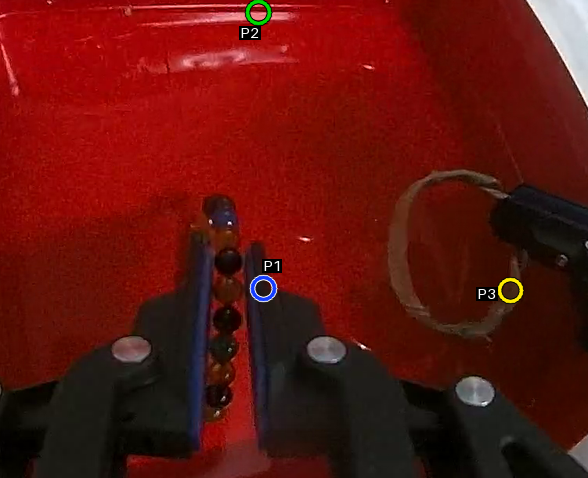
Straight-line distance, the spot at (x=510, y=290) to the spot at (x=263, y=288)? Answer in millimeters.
171 mm.
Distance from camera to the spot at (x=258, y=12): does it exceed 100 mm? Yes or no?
Yes.
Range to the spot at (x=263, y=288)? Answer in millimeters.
102 mm.
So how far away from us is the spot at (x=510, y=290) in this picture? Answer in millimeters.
226 mm.
